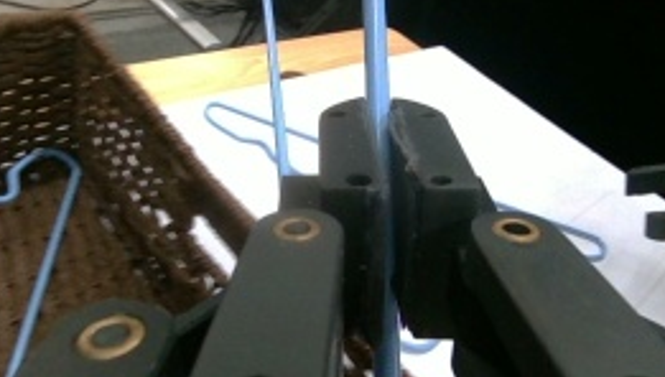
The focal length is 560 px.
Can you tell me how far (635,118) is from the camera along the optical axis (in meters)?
1.217

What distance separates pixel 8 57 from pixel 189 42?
165.6cm

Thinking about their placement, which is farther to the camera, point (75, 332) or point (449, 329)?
point (449, 329)

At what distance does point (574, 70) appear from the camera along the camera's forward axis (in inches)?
50.91

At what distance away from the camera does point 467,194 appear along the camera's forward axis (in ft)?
0.280

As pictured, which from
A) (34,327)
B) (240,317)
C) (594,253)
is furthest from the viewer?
(594,253)

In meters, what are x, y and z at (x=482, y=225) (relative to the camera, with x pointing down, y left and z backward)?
(0.005, -0.022, -0.080)

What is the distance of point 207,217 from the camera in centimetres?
28.7

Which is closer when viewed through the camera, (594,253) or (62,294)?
(62,294)

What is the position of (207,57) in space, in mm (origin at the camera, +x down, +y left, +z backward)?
(-146, 139, -621)

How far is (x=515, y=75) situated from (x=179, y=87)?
1.068 metres

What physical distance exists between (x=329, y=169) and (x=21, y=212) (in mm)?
335

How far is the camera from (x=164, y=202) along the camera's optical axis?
31.5cm

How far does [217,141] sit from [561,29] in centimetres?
108.3

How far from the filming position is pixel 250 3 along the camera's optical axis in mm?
2199

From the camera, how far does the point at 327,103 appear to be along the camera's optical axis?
582 mm

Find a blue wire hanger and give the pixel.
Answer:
[375, 6]

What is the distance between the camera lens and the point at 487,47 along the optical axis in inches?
57.12
